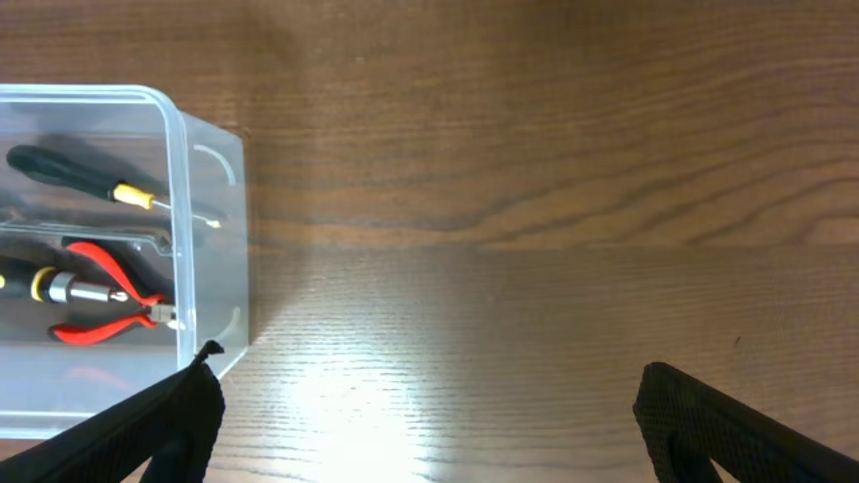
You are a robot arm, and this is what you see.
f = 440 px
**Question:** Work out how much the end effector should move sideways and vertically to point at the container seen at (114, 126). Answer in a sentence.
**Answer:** Getting the TCP in line with the container takes 227 millimeters to the left and 16 millimeters up.

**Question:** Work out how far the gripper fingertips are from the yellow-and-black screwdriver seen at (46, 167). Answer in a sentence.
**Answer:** The distance separating the yellow-and-black screwdriver seen at (46, 167) from the fingertips is 358 millimeters.

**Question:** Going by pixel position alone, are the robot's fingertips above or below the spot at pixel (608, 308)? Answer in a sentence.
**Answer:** In the 2D image, the robot's fingertips are below the spot at pixel (608, 308).

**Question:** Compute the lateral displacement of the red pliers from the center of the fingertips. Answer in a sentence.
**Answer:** Seen from the wrist camera, the red pliers are offset from the fingertips by 197 millimeters to the left.

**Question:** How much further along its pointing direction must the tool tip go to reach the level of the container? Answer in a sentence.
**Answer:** The container lies ahead of the gripper tips, along the gripper axis, by 245 millimeters.

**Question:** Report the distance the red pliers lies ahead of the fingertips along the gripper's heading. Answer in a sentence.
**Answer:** Moving straight along its axis, the tool tip reaches the level of the red pliers after 193 millimeters.

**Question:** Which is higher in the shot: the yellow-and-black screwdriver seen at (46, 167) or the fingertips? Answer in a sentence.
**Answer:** The yellow-and-black screwdriver seen at (46, 167) is higher in the shot.

